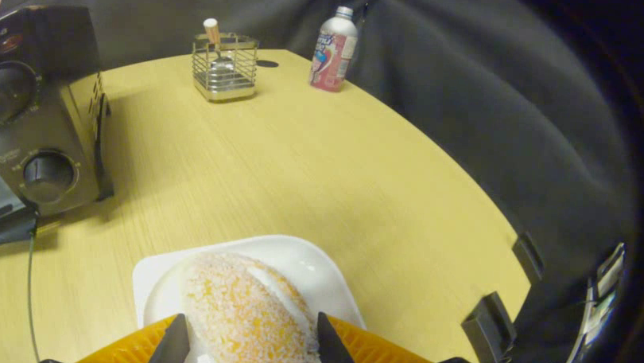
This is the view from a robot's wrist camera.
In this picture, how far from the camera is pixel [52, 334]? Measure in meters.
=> 0.068
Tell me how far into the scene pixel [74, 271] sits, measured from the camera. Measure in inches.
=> 4.3
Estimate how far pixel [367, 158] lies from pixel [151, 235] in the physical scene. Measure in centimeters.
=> 23.7
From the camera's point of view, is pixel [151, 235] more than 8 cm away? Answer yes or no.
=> Yes.
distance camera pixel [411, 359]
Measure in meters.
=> 0.083
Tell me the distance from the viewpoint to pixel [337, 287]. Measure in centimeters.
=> 16.6
